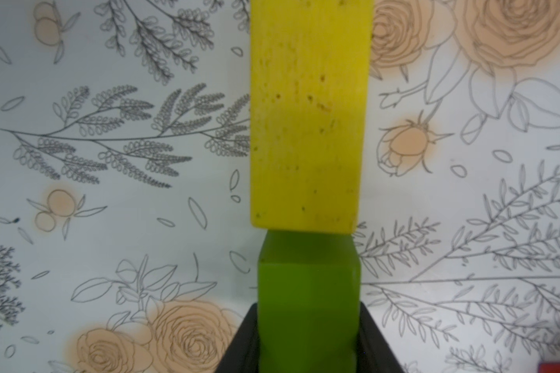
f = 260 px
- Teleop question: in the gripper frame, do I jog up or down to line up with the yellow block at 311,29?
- Up
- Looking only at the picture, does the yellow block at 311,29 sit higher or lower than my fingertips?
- Higher
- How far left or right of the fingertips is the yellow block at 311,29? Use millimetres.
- Right 2 millimeters
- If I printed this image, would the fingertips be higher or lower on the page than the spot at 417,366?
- Higher
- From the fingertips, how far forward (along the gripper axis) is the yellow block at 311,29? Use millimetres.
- 8 millimeters
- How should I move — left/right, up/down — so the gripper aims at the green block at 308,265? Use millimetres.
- Right 1 millimeter, up 30 millimeters
